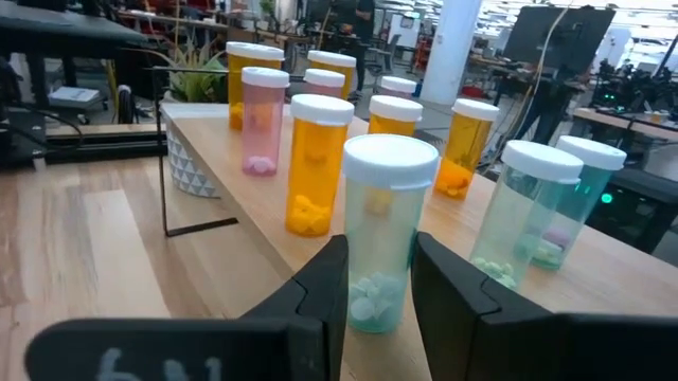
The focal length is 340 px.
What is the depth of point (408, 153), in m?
0.097
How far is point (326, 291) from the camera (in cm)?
6.9
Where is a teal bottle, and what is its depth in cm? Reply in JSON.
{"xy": [387, 229], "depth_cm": 9.9}
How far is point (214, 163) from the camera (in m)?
0.222
